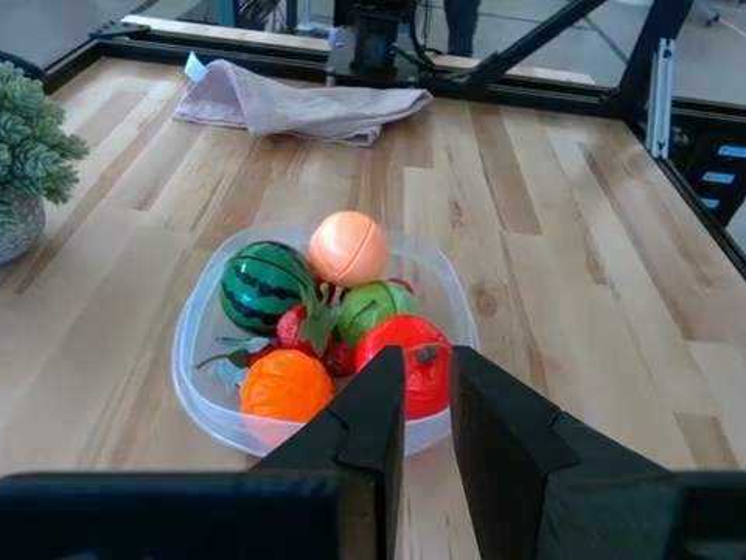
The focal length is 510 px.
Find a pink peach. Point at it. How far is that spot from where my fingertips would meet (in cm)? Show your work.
Where the fingertips would meet: pixel (436, 373), depth ≈ 11.0 cm
Pink peach: pixel (350, 246), depth ≈ 31.3 cm
Ahead = object depth − fingertip depth = 31.3 − 11.0 = 20.3 cm
Right of the fingertips ≈ -3.4 cm
Down from the fingertips ≈ -4.3 cm
Total distance = √(ahead² + right² + down²) = √(20.3² + (-3.4)² + (-4.3)²) = 21.0 cm
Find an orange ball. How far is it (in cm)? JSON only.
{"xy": [288, 383], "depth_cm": 25.9}
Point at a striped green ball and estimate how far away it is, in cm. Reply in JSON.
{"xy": [264, 283], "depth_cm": 30.5}
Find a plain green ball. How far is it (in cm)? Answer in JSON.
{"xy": [378, 304], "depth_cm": 29.7}
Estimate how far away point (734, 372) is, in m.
0.370
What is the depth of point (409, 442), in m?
0.262
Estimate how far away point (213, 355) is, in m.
0.316
